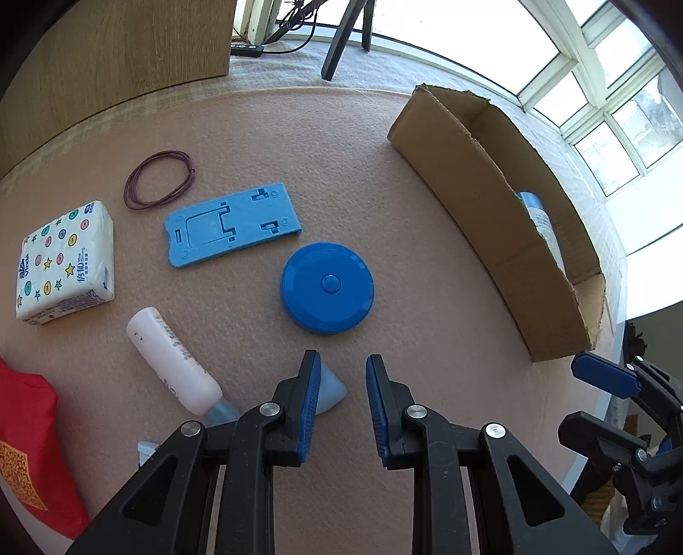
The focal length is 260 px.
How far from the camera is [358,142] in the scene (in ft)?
0.65

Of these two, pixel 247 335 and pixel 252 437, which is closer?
pixel 252 437

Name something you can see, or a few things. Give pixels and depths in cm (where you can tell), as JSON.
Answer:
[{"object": "small pale bottle", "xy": [171, 363], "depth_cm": 9.2}, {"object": "red cloth bag", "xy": [30, 448]}, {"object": "round blue disc", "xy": [327, 288], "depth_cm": 13.3}, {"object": "thin dark rubber band", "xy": [160, 179]}, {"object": "flat light blue plastic stand", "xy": [233, 224], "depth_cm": 13.4}, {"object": "soft wrapped tissue pack", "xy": [64, 261]}]

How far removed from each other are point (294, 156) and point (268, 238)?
0.252ft

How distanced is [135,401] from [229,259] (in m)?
0.09

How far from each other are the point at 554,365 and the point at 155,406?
0.33 m

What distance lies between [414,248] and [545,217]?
7.01 inches

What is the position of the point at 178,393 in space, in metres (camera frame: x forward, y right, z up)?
(0.091, -0.071, -0.044)

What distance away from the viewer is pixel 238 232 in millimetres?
134

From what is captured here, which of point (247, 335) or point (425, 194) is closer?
point (247, 335)

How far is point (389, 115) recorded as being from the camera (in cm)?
23.2

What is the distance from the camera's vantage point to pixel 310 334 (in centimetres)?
13.6

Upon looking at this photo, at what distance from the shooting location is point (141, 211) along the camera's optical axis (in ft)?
0.40

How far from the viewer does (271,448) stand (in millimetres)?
65

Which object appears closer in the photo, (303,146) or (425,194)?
(303,146)

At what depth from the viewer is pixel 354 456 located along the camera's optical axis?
121 millimetres

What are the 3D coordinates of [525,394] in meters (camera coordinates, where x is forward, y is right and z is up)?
(0.174, 0.157, -0.089)

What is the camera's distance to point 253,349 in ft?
0.41
